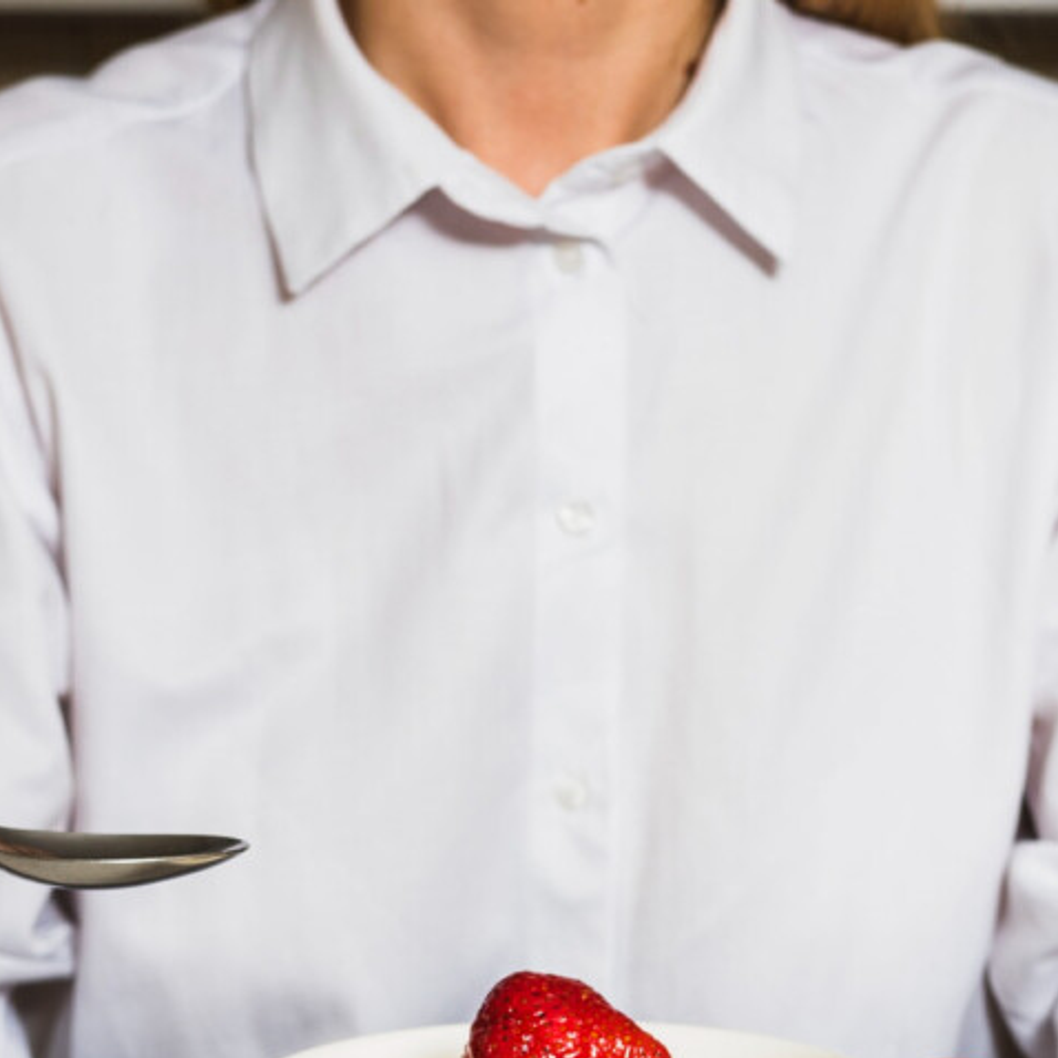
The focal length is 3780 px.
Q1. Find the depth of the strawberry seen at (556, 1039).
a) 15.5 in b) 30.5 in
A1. b

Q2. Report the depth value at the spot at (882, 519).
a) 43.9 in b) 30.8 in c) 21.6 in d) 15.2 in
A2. a

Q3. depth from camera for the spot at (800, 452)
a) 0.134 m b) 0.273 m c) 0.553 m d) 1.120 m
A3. d

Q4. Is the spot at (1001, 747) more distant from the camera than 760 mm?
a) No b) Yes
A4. b

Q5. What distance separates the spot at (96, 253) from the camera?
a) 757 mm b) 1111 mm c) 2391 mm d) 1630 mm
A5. b

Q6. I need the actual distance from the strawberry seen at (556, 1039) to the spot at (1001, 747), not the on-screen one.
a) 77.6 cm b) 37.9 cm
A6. b

